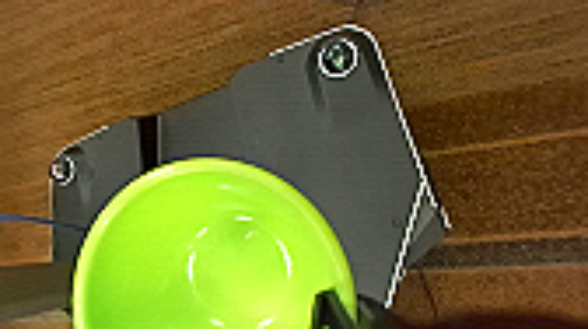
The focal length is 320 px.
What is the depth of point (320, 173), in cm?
41.9
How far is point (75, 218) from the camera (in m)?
0.577
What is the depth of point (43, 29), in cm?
96.9
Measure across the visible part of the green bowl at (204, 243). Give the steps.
True size: about 12.1 cm
Edge pixels: (82, 243), (337, 243)
Size in pixels = 337 - 82 = 255 px
